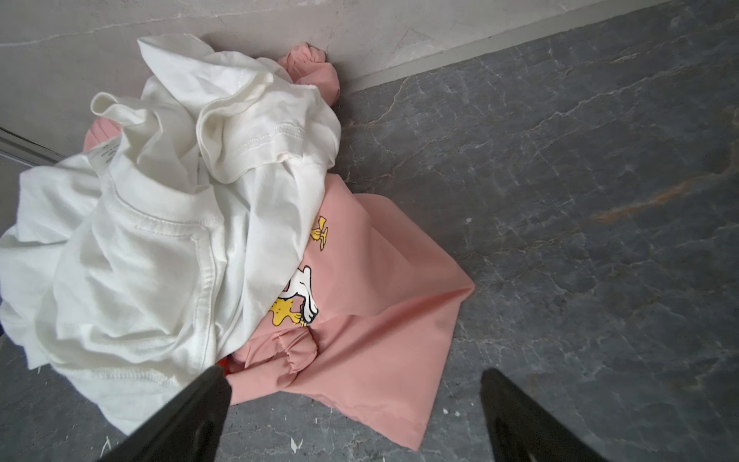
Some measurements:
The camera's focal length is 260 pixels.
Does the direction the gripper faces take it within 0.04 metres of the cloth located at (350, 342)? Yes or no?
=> no
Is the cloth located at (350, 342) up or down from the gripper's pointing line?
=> down
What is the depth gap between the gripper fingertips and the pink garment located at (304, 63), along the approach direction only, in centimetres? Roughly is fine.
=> about 26 centimetres
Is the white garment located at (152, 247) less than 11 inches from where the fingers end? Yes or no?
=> yes
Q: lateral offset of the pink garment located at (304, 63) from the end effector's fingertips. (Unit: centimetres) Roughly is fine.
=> left by 5 centimetres
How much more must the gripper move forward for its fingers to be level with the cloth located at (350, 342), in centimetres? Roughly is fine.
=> about 8 centimetres
